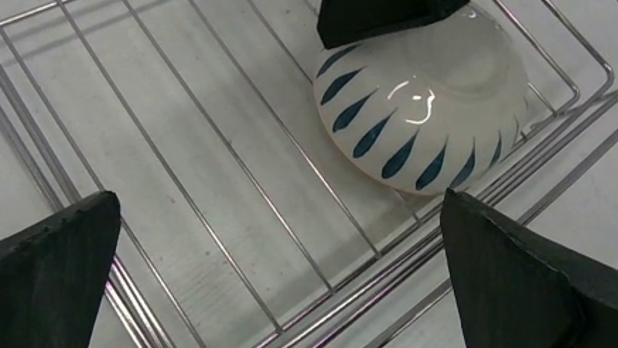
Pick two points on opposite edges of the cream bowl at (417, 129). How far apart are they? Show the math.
Real span ≈ 10.0 cm
Edge pixels: (333, 140), (527, 77)
Apparent span = √((527 - 333)² + (140 - 77)²) = 204 px
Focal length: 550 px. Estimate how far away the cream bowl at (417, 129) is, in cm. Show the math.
Distance from the camera = focal length × real span / apparent span = 550 × 10.0 / 204 = 27.0 cm
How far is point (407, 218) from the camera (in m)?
0.302
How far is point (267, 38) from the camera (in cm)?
33.1
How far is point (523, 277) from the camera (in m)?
0.097
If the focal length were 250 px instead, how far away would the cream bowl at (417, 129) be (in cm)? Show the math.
Distance from the camera = focal length × real span / apparent span = 250 × 10.0 / 204 = 12.3 cm
